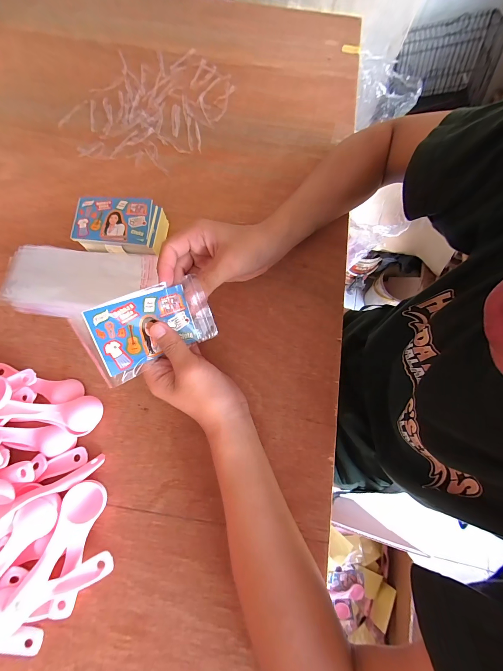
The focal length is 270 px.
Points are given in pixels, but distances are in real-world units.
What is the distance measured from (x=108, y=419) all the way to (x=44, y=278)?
19.0 cm

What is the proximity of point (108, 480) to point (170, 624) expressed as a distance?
0.143 metres

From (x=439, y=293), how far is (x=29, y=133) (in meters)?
0.642

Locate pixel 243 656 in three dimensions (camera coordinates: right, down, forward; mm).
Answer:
(-7, 293, 237)

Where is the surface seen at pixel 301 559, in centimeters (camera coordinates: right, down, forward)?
(4.3, 19.1, 22.2)

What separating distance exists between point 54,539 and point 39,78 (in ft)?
2.294

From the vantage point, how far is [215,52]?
0.494 m

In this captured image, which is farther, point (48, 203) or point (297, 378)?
point (48, 203)

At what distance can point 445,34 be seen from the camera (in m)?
0.790

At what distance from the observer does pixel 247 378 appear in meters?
0.312

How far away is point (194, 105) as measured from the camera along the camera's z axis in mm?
449

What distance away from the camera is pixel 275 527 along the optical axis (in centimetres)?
22.2

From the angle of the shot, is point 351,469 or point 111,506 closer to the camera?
point 111,506

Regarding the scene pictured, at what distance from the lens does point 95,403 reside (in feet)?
0.928

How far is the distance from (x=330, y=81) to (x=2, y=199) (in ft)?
1.894

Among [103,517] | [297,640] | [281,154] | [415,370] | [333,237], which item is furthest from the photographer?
[281,154]

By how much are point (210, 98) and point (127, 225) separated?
1.021ft

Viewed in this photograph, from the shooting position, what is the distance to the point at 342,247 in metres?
0.375

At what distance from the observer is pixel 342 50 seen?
20.47 inches

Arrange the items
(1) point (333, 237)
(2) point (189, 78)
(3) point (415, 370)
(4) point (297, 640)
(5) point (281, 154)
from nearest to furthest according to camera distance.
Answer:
1. (4) point (297, 640)
2. (3) point (415, 370)
3. (1) point (333, 237)
4. (5) point (281, 154)
5. (2) point (189, 78)

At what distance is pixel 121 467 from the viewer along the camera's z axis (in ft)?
0.919

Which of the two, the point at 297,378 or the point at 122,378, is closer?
the point at 122,378

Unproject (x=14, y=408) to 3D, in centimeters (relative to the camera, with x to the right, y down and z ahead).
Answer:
(-24.0, 7.4, 26.6)
